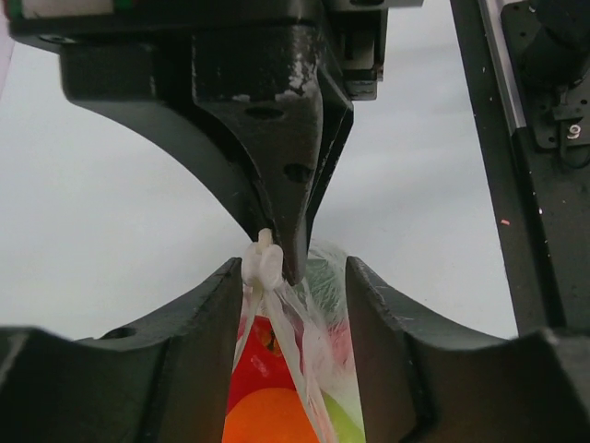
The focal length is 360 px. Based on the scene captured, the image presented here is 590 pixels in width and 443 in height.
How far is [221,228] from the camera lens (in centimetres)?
43.5

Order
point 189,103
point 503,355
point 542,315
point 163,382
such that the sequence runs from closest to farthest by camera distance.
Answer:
point 503,355, point 163,382, point 189,103, point 542,315

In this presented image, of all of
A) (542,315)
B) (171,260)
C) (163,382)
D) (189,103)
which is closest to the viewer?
(163,382)

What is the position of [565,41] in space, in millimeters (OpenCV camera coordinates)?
(253, -173, 338)

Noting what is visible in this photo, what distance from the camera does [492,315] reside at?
35.1 centimetres

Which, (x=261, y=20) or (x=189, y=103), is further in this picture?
(x=189, y=103)

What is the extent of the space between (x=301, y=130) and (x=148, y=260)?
1.348 feet

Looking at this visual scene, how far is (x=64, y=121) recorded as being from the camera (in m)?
0.54

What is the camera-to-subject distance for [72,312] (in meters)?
0.44

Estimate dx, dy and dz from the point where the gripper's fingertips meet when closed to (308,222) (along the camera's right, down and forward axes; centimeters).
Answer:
(0.6, -1.8, 0.3)

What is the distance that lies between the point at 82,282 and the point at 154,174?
164mm

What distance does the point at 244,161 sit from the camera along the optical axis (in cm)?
11.0

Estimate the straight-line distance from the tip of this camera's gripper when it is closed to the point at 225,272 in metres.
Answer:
0.03

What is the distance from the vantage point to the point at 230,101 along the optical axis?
0.07 meters

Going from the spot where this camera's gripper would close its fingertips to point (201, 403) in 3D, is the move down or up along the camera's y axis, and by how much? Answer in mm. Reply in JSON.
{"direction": "down", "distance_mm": 25}

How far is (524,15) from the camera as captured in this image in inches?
16.91

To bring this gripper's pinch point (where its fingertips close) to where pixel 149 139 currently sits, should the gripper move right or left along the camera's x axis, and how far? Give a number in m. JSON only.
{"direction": "left", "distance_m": 0.038}

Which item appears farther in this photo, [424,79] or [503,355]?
[424,79]

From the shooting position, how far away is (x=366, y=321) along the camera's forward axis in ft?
0.34

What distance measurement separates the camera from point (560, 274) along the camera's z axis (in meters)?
0.35

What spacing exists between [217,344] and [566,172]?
417 mm

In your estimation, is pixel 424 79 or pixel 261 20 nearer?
pixel 261 20

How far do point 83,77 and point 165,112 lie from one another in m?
0.02

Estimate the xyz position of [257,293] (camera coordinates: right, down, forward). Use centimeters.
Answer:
(-1.7, 2.8, 14.8)

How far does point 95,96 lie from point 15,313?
520 mm

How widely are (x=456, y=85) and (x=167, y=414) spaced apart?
1.542ft

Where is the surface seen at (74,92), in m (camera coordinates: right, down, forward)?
(-0.046, -0.027, 0.073)
